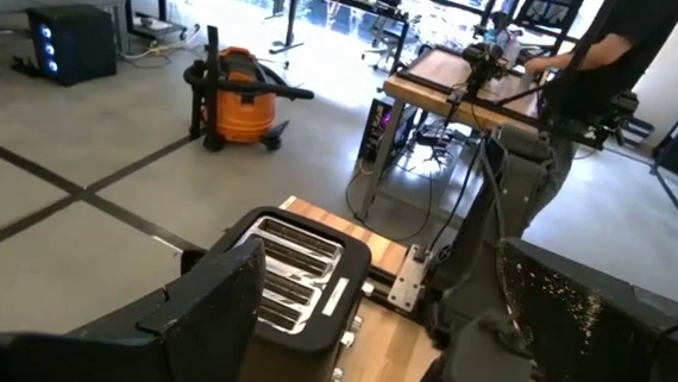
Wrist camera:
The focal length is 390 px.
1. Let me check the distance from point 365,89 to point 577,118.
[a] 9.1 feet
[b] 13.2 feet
[a] 9.1 feet
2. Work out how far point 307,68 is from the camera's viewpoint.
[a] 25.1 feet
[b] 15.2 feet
[b] 15.2 feet
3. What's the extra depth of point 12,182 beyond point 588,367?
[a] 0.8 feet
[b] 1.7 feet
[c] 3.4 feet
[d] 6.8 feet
[d] 6.8 feet
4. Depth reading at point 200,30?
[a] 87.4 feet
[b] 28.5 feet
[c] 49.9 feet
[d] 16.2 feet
[d] 16.2 feet
